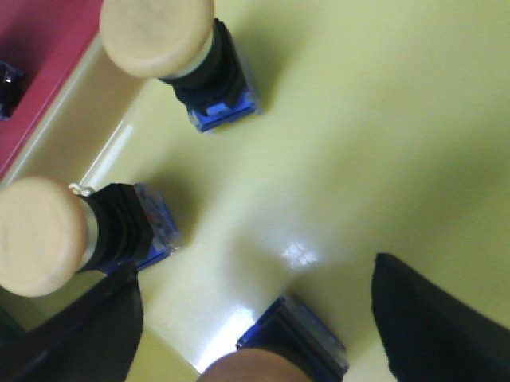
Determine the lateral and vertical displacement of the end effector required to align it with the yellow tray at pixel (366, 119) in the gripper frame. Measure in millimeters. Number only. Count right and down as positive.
(+49, -34)
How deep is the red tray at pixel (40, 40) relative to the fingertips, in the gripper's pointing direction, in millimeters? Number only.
143
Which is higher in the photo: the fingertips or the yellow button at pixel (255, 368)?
the fingertips
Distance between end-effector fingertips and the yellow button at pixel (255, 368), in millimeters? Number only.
26
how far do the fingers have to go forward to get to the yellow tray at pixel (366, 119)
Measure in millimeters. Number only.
83
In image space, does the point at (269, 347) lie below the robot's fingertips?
yes
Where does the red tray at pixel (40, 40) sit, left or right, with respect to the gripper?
left
